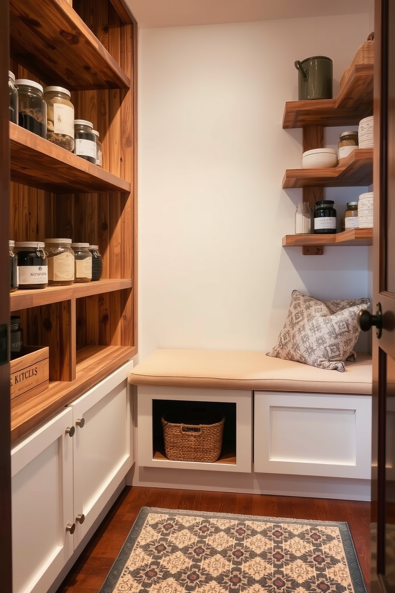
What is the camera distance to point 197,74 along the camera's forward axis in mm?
2549

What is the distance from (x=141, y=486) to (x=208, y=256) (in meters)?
1.26

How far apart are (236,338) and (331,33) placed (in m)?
1.69

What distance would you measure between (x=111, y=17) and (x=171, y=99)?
497 mm

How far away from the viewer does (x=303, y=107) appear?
7.38 ft

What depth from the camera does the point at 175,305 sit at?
2.63m

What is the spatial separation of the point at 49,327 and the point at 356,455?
1445mm

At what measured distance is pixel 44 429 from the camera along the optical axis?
4.58 ft

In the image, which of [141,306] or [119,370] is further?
[141,306]

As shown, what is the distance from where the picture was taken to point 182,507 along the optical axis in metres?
2.10

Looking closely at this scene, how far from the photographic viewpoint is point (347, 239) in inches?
80.7

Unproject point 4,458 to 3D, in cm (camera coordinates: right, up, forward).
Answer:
(-27, -23, 66)

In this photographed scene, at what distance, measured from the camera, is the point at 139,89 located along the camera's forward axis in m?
2.58

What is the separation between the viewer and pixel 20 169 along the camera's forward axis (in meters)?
1.67

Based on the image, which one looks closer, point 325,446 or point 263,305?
point 325,446

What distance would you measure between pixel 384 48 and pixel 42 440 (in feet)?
4.41

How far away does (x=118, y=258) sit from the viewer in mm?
2457

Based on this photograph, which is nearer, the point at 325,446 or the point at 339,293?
the point at 325,446

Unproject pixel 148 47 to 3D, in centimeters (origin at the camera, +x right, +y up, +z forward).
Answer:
(-27, 138, 257)

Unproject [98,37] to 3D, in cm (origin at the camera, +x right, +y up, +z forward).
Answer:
(-52, 135, 243)

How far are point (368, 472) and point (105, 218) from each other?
1.77 m
